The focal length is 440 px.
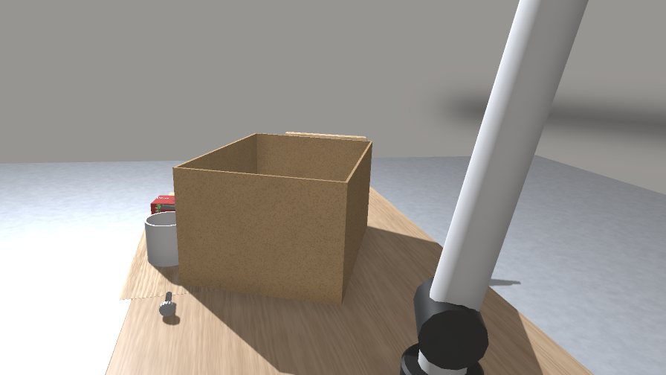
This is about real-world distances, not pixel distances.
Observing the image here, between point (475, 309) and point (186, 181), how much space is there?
1.634ft

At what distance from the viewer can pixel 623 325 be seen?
85.95 inches

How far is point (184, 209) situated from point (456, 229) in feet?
1.56

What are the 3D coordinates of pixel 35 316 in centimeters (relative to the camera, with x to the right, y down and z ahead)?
(-140.4, 60.8, 206.0)

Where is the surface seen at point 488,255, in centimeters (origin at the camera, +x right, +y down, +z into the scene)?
(17.3, 7.6, 48.6)

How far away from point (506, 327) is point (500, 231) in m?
0.31

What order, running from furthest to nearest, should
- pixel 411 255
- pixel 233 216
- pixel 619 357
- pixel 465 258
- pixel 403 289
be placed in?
1. pixel 619 357
2. pixel 411 255
3. pixel 403 289
4. pixel 233 216
5. pixel 465 258

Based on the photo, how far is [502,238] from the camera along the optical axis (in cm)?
48.9

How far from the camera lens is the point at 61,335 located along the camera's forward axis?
1.93m

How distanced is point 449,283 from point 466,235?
6.3 centimetres

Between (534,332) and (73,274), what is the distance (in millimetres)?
2528

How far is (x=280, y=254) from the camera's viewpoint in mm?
745

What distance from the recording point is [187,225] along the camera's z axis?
76.4cm

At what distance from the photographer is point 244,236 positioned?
29.47 inches

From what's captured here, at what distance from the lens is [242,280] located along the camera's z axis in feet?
2.54

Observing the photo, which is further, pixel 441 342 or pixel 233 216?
pixel 233 216

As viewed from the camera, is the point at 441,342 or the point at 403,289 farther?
the point at 403,289

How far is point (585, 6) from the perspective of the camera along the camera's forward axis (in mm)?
422

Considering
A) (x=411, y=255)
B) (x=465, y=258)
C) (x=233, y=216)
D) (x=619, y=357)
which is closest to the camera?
(x=465, y=258)

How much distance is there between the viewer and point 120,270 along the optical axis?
253.1 centimetres

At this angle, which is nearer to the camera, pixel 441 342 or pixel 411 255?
pixel 441 342

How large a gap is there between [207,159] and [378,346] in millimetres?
475

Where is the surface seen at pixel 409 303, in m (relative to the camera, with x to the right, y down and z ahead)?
(0.135, 0.204, 0.769)
